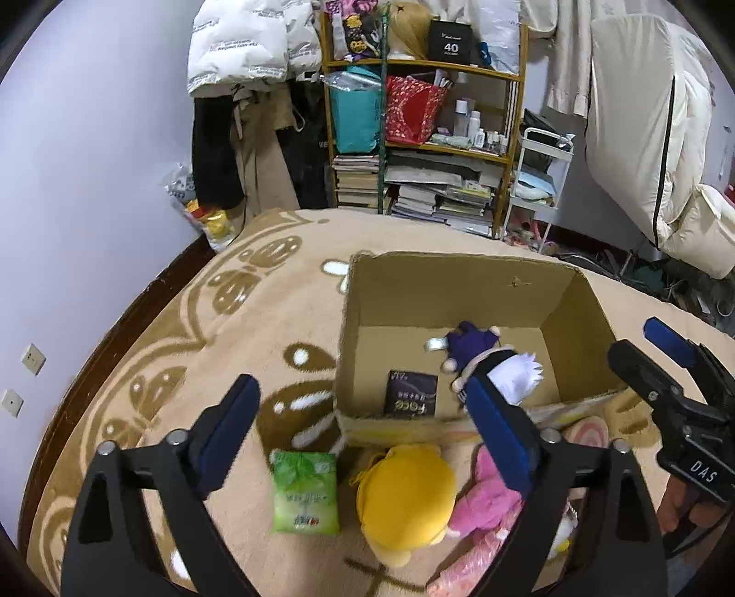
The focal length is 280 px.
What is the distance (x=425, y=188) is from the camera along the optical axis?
1.028 m

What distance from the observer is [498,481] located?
179mm

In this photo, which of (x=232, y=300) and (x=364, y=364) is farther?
(x=232, y=300)

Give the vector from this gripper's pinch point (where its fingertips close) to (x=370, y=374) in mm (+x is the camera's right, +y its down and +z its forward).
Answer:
(7, 42, 154)

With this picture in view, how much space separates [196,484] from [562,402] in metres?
0.339

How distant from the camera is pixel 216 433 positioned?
0.068m

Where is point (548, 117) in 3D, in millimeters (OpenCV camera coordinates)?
(785, -776, 821)

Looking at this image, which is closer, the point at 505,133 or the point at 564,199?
the point at 505,133

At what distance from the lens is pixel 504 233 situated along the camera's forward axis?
1.026 m

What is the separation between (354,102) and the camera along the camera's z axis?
0.775 m

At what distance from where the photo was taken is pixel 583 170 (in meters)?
0.904

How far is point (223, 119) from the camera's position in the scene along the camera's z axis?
73.4 cm

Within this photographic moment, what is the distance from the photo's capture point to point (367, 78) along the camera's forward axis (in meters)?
0.731

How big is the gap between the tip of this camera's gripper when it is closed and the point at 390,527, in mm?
139

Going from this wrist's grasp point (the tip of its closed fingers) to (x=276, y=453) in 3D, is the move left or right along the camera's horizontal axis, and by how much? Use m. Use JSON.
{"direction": "left", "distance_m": 0.074}

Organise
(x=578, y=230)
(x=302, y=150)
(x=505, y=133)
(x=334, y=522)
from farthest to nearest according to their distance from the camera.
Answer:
(x=578, y=230), (x=302, y=150), (x=505, y=133), (x=334, y=522)

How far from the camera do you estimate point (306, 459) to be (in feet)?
0.674

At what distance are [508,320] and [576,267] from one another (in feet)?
0.343

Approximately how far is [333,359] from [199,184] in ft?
3.056

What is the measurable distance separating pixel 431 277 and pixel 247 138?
93.4 centimetres

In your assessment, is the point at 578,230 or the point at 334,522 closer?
the point at 334,522

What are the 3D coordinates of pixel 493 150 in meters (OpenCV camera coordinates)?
(0.481, -0.555, 0.870)

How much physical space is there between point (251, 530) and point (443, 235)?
0.502 meters

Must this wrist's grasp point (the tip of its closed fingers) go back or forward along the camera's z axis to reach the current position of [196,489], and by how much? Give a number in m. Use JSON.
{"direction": "back", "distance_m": 0.080}

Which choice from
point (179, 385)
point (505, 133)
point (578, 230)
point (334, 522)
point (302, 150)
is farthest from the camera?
point (578, 230)

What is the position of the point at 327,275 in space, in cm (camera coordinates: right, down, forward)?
(-5.0, -3.4, 39.2)

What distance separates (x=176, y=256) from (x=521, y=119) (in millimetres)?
1464
